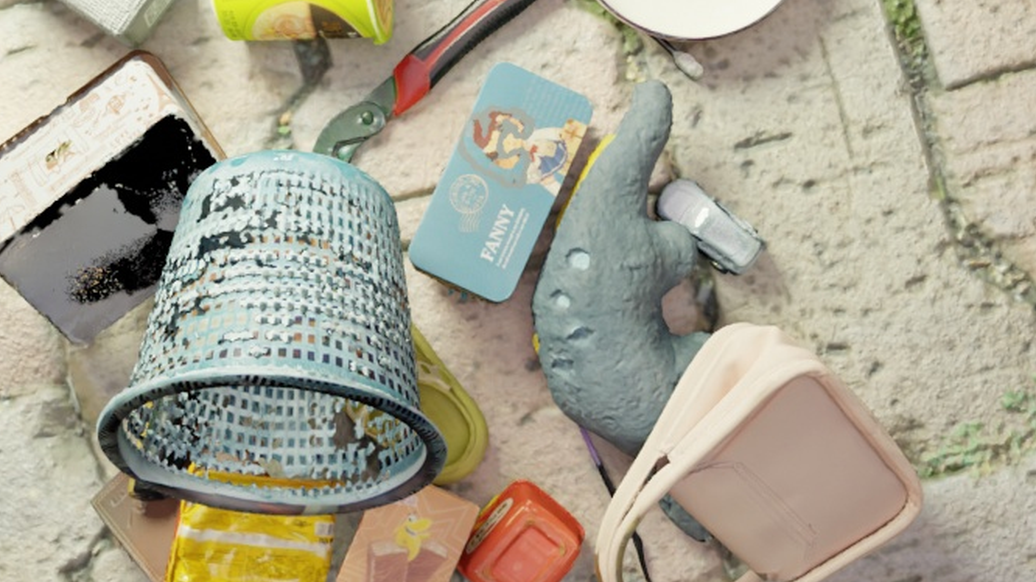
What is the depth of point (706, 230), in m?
1.073
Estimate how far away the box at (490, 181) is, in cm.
106.9
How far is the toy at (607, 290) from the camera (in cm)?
107.0
